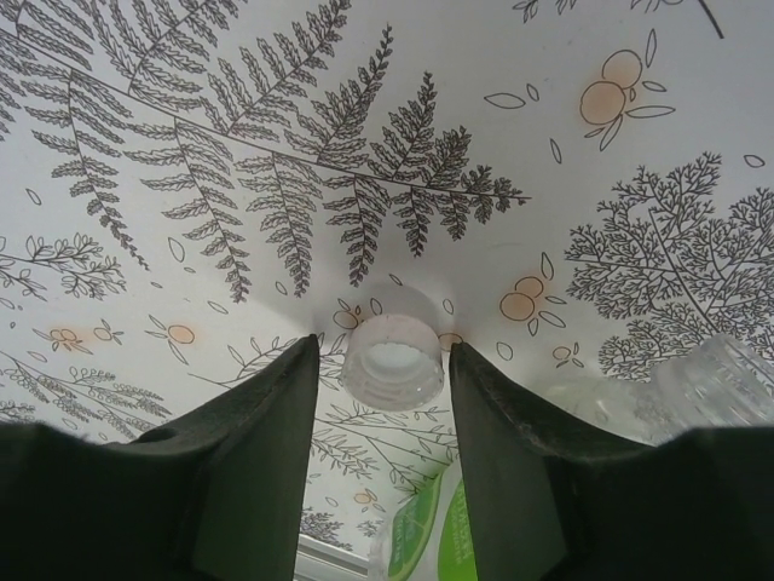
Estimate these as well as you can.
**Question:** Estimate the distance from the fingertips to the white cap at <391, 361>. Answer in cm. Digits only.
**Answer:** 0.6

